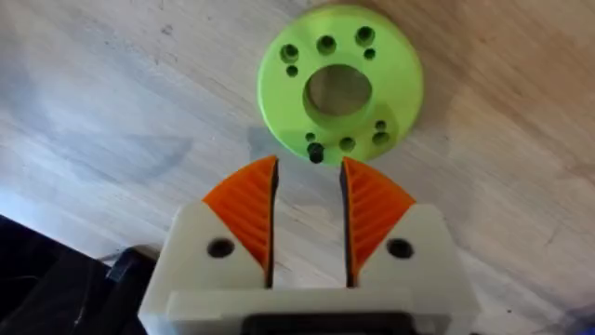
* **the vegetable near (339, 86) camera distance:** 200 mm
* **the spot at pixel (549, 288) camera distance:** 272 mm
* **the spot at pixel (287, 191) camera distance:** 251 mm
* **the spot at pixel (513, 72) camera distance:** 186 mm
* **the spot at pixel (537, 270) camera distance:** 264 mm
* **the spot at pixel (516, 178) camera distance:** 222 mm
